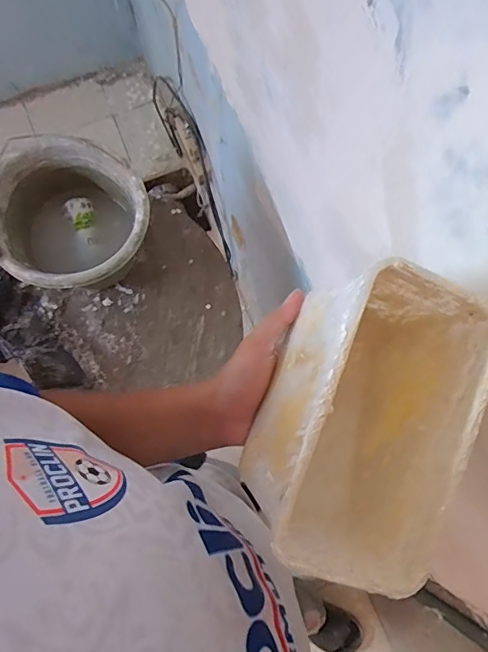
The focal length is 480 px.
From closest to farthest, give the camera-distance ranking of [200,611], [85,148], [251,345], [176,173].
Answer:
1. [200,611]
2. [251,345]
3. [85,148]
4. [176,173]

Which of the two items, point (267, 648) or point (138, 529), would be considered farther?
point (267, 648)

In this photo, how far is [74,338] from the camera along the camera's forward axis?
0.865m

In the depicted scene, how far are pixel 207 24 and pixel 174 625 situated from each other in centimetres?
90.8

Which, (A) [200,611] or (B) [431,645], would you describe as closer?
(A) [200,611]

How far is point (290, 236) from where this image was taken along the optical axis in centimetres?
87.1

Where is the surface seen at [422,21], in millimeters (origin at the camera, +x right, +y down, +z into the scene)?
(118, -201, 324)

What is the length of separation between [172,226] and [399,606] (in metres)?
1.245

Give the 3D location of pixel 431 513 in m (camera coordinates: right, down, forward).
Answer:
(0.124, 0.124, 0.310)

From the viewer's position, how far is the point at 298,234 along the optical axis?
830mm

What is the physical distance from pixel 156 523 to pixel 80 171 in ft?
2.294

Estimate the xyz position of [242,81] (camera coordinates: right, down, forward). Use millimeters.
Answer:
(-2, -390, 781)

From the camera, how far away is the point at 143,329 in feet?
2.844

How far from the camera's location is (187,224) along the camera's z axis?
0.925 m

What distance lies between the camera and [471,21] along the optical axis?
28.3 centimetres

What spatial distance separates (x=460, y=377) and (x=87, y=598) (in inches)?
10.52

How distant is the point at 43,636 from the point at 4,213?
746 millimetres

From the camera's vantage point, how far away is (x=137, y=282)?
90.3 cm

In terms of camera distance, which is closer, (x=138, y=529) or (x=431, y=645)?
(x=138, y=529)

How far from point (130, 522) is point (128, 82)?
6.356 feet

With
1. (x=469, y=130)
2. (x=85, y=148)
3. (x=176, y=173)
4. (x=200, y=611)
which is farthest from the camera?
(x=176, y=173)

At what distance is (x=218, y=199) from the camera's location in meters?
1.398

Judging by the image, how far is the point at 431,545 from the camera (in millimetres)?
306
